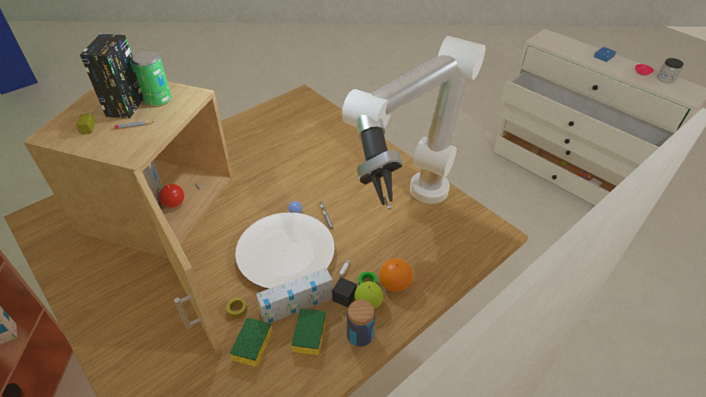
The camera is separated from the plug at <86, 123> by 1.14 metres.
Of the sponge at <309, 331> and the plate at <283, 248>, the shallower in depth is the sponge.
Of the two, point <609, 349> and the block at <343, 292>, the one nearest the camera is the block at <343, 292>.
